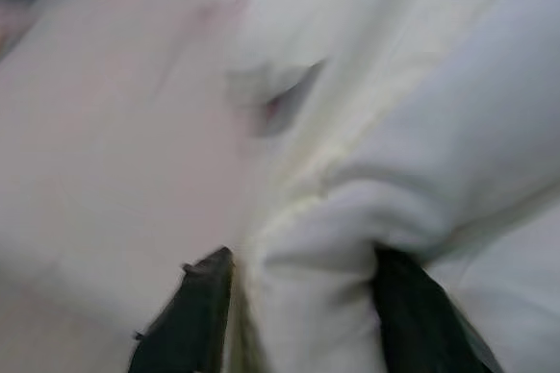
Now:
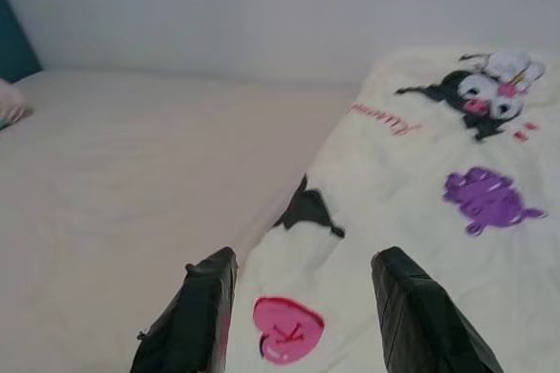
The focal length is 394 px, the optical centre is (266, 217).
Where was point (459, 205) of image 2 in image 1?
out of view
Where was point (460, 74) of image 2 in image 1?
out of view
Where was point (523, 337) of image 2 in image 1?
out of view
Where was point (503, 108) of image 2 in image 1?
out of view
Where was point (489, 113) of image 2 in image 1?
out of view
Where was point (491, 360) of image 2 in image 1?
on the gripper
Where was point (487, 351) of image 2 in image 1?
on the gripper
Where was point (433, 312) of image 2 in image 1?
on the gripper
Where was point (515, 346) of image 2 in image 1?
out of view
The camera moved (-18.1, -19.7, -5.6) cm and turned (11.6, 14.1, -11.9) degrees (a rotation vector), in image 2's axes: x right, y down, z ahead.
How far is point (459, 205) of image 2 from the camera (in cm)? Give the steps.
In image 1: out of view, so can't triangulate
Depth ≈ 48.1 cm
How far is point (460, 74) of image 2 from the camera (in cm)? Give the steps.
In image 1: out of view, so can't triangulate
Depth ≈ 71.0 cm
